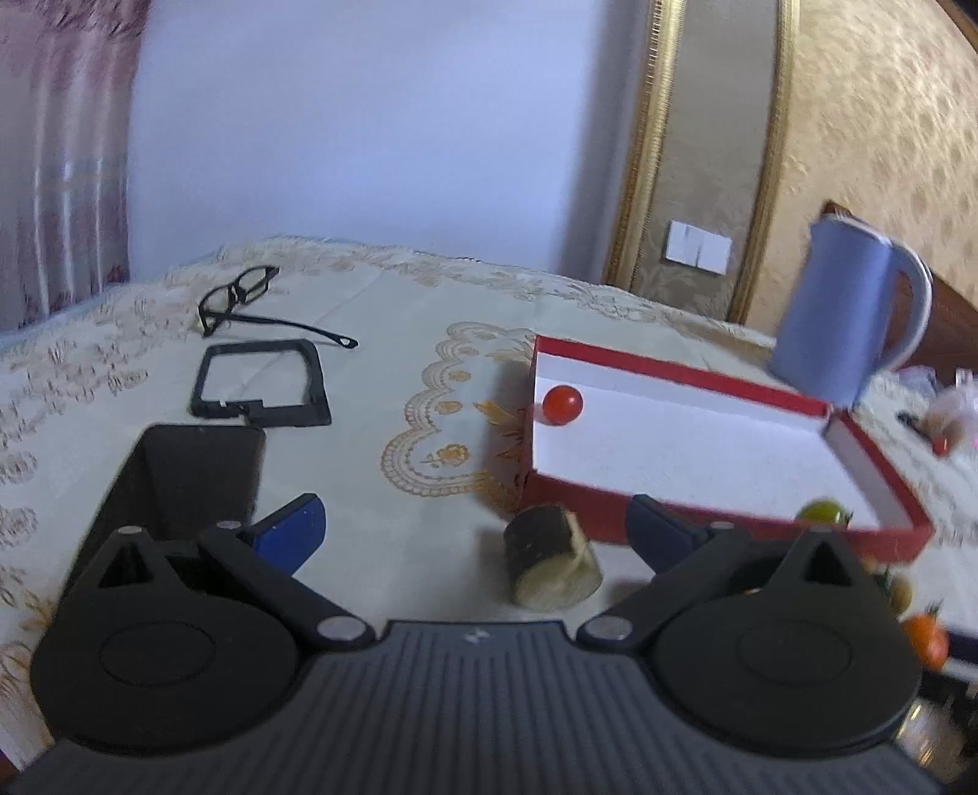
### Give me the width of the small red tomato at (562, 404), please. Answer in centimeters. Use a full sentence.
Side to side, the width of the small red tomato at (562, 404) is about 2.9 cm.

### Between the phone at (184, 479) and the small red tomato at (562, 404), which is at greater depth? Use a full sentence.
Of the phone at (184, 479) and the small red tomato at (562, 404), the one farther from the camera is the small red tomato.

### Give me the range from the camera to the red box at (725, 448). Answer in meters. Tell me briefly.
The depth of the red box at (725, 448) is 0.311 m.

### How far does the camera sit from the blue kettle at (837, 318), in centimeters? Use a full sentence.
The distance from the camera to the blue kettle at (837, 318) is 42.0 cm.

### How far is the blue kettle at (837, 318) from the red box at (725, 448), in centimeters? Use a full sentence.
The Euclidean distance from the blue kettle at (837, 318) to the red box at (725, 448) measures 30.0 cm.

